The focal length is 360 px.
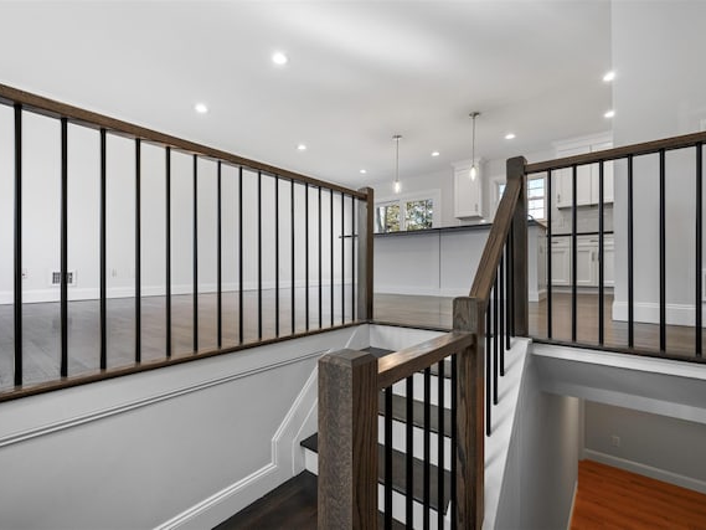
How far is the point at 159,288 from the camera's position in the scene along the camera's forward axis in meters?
5.34

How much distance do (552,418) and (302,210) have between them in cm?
594

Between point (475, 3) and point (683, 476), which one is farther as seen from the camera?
point (683, 476)

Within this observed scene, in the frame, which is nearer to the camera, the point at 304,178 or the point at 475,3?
the point at 304,178

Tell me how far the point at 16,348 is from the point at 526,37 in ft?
12.7

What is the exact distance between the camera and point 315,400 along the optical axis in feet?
6.87

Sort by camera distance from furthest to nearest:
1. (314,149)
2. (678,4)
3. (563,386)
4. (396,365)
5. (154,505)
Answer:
(314,149) → (678,4) → (563,386) → (154,505) → (396,365)

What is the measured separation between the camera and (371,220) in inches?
98.1

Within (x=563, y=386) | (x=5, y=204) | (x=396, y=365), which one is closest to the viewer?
(x=396, y=365)

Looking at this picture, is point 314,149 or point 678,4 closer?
point 678,4

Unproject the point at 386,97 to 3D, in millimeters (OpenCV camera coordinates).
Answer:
(375, -1913, 4087)

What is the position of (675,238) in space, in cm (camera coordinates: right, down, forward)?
(215, -17, 247)

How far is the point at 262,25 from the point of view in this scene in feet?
9.31

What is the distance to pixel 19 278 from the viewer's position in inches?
42.0

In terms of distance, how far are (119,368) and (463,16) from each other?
3270 mm

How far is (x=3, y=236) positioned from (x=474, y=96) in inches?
217

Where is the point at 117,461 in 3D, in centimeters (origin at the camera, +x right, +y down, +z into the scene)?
(-87, 73, 129)

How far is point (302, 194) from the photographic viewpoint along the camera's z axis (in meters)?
7.17

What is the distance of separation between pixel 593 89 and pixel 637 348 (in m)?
3.40

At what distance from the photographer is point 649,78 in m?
2.54

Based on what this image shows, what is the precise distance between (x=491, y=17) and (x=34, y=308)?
5230mm

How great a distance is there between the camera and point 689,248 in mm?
2414

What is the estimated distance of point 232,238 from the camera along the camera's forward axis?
6169 mm
